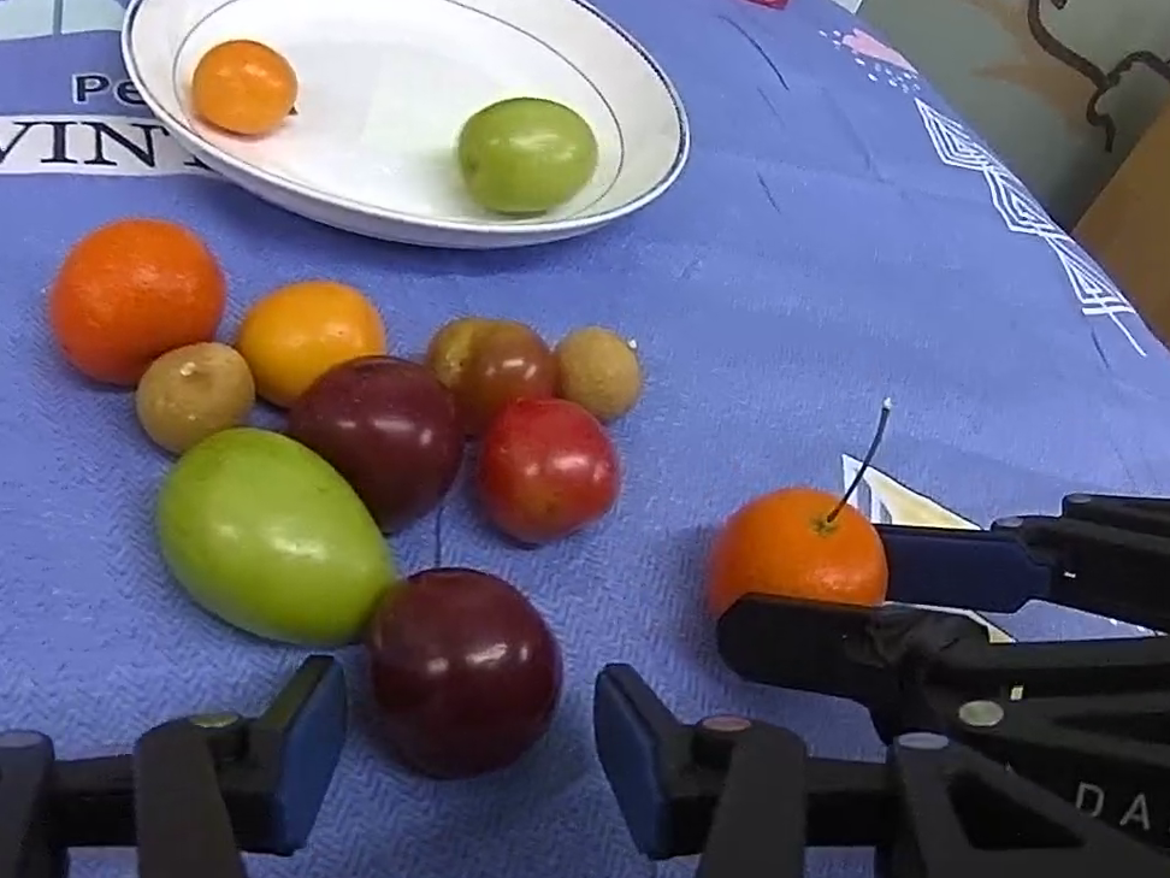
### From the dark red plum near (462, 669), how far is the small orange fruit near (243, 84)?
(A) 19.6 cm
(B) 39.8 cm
A

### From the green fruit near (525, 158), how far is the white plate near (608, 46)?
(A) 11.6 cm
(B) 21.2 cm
A

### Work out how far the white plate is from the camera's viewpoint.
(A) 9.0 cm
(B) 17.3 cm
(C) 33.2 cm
C

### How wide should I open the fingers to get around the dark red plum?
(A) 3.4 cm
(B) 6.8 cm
A

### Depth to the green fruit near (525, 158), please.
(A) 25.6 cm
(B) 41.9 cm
A

